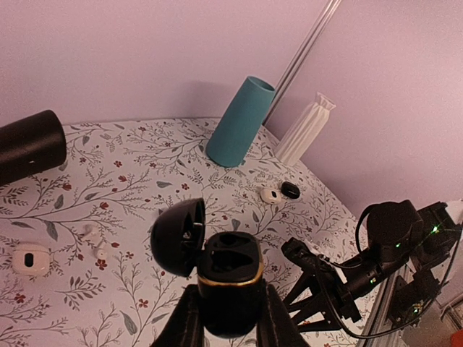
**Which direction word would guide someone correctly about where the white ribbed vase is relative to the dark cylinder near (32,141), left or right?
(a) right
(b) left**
(a) right

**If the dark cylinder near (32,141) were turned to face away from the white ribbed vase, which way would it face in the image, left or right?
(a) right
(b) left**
(b) left

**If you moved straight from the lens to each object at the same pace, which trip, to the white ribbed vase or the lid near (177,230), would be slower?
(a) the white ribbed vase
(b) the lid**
(a) the white ribbed vase

